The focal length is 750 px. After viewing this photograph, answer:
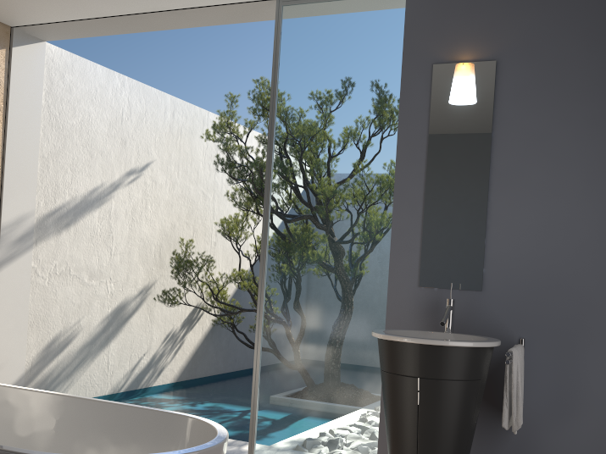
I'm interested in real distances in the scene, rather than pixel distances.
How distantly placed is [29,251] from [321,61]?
2924 mm

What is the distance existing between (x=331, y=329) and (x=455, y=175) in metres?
1.20

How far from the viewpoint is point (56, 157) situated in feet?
20.7

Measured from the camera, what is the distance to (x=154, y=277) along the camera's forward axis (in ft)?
25.0

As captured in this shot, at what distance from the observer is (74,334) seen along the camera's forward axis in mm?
6538

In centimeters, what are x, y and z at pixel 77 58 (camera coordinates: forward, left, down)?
(654, 193, -144)

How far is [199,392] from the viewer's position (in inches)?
303

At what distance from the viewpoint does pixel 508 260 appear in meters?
4.07

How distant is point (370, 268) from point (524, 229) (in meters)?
0.94

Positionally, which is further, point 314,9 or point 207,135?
point 207,135

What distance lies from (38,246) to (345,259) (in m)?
2.88

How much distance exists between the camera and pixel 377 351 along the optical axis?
14.6 ft

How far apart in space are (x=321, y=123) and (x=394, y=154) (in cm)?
53

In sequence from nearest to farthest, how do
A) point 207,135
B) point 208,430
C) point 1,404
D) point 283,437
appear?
point 208,430, point 1,404, point 283,437, point 207,135

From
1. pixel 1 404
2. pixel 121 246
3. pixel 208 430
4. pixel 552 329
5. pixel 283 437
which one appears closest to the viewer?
pixel 208 430

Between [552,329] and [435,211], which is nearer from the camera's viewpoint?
[552,329]

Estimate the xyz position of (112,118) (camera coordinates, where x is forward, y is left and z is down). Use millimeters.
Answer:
(6965, 1751, -995)

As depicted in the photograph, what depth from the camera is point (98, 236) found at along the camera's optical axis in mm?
6817

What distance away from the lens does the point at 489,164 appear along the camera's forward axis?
163 inches

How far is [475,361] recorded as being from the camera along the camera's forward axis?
3.54 metres

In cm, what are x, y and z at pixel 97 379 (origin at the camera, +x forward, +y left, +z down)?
(682, 190, 141)

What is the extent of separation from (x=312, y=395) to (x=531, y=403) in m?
1.34

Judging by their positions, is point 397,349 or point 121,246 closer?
point 397,349
